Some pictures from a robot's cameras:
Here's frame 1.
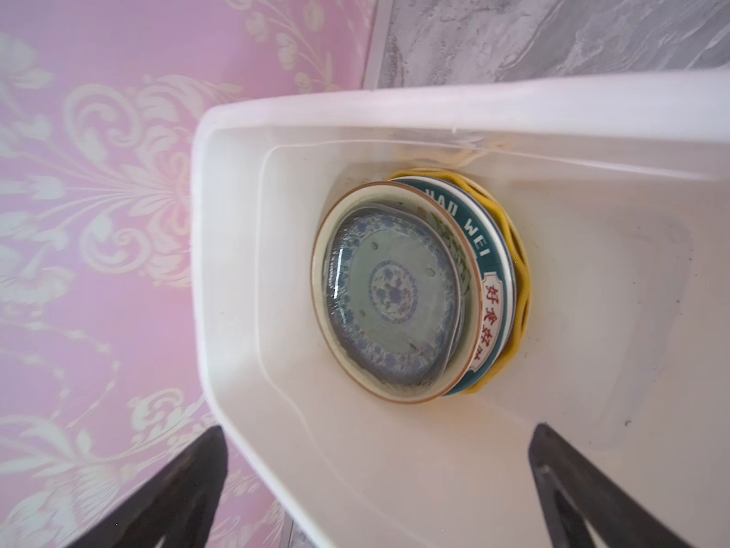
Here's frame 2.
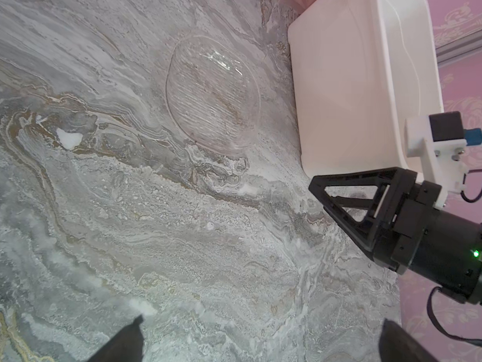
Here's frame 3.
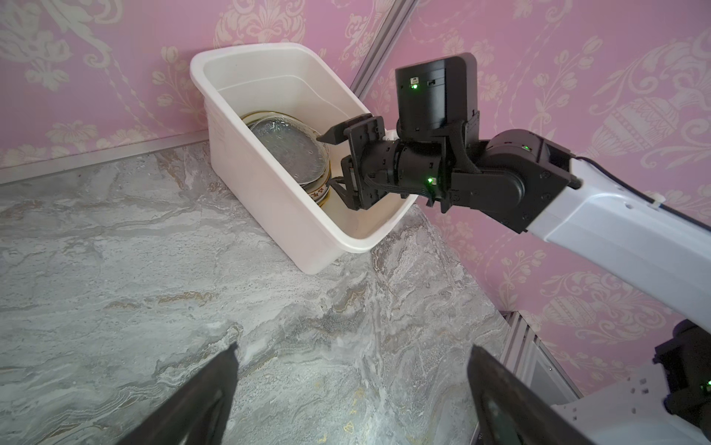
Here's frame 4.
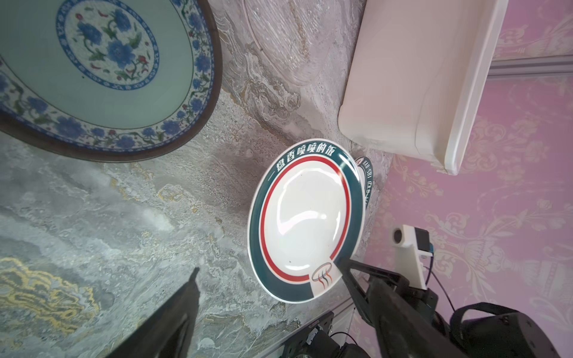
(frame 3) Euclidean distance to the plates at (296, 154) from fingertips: 43.0 centimetres
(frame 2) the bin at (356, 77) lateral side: right
